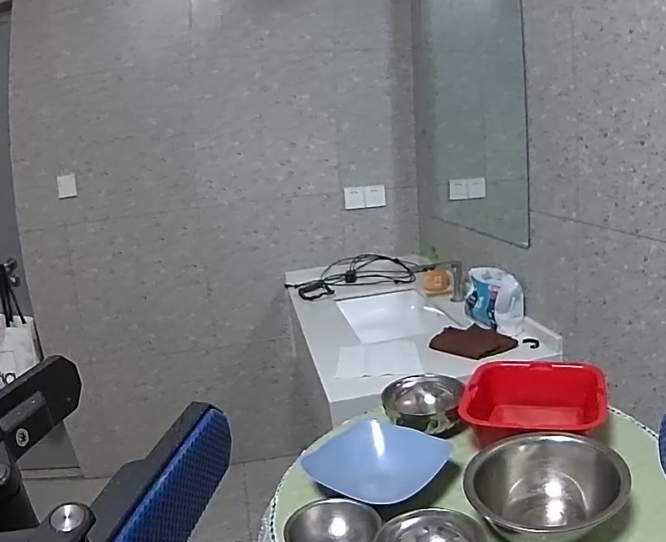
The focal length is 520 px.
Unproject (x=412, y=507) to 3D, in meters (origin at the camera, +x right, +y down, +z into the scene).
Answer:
(0.095, 0.316, 0.635)

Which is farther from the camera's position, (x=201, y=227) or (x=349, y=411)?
(x=201, y=227)

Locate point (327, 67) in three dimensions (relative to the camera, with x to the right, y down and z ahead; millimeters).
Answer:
(-45, -828, 2014)

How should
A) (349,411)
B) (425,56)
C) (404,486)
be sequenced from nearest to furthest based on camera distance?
(404,486), (349,411), (425,56)

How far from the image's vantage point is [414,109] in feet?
6.86

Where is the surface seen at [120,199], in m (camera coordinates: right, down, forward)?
(-0.897, -0.287, 2.020)

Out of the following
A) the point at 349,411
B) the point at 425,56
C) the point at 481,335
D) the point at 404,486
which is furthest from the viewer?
the point at 425,56

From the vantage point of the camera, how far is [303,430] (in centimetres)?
233.1

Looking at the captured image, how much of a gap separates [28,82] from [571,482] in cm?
235.3

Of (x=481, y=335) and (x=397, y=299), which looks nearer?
(x=481, y=335)

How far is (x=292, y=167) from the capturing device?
2086 mm

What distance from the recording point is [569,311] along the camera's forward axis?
1.15m

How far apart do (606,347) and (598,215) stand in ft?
0.97

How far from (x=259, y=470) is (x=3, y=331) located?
1338 mm

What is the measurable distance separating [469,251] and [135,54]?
1.55 m

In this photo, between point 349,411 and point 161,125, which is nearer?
point 349,411

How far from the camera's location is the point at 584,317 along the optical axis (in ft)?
3.58

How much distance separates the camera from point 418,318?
5.500ft

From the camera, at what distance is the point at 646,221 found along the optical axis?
2.757 feet

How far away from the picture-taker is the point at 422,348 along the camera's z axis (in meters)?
1.36

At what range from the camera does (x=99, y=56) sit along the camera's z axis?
6.164 feet

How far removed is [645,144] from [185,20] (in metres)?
1.80

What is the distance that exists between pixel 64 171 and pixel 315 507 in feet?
6.27
